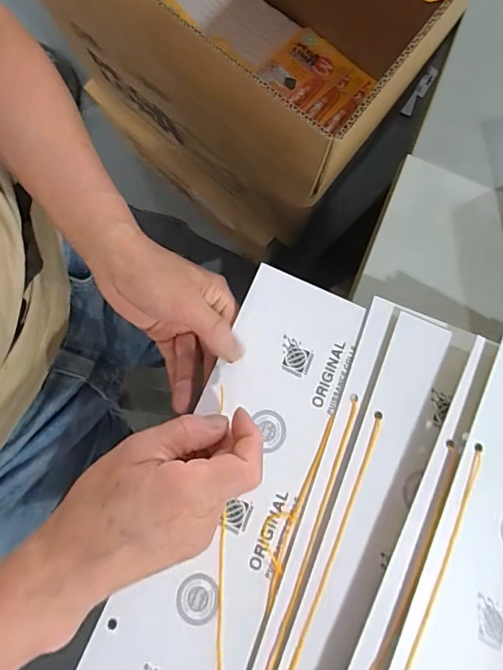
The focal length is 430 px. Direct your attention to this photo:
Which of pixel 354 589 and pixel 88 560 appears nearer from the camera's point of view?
pixel 88 560

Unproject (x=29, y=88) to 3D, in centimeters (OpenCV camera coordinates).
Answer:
(-16.8, -18.8, 29.6)

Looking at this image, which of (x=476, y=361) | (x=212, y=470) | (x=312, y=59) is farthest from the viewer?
(x=312, y=59)

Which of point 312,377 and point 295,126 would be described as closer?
point 295,126

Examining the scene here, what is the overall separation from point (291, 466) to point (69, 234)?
23.9 cm

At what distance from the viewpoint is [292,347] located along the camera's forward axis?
347mm

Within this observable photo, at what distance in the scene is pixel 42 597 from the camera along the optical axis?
27.7cm

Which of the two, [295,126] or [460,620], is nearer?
[295,126]

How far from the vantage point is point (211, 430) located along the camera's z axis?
299 millimetres

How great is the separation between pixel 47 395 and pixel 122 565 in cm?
21.5

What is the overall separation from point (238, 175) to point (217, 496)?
0.409 metres

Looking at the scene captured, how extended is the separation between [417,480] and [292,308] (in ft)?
0.471

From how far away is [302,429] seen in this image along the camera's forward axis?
0.347 m

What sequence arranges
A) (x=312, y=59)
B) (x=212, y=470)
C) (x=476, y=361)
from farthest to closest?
(x=312, y=59)
(x=476, y=361)
(x=212, y=470)

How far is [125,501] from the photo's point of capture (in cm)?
27.1

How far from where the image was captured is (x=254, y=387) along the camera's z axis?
348mm

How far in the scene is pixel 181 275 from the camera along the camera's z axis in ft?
1.065

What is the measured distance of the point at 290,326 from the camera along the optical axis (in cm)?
34.7

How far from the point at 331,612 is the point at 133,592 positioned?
13.1 cm

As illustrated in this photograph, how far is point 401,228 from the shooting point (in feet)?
1.262

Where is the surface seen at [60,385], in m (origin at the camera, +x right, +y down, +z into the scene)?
(-0.176, 0.035, 0.440)

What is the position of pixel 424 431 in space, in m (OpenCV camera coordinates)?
(0.125, 0.060, 0.337)

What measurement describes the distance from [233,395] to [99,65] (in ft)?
1.802
